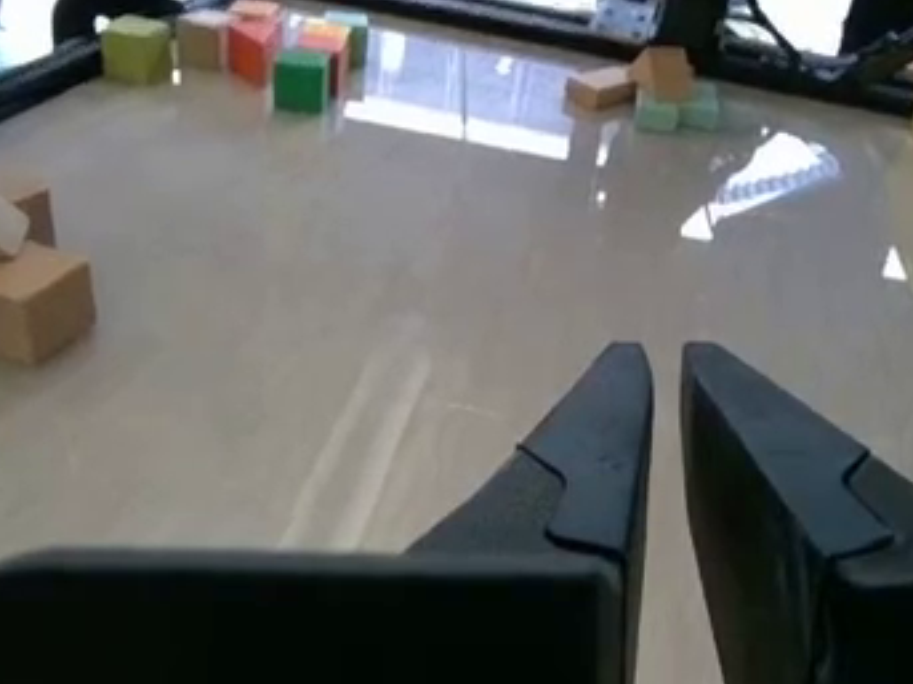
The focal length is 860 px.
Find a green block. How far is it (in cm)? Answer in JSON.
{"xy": [137, 38], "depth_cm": 52.7}
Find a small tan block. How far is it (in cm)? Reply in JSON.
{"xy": [25, 296], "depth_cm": 29.7}
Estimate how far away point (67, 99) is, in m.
0.51
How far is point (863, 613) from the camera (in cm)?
5.2
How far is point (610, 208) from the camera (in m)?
0.49
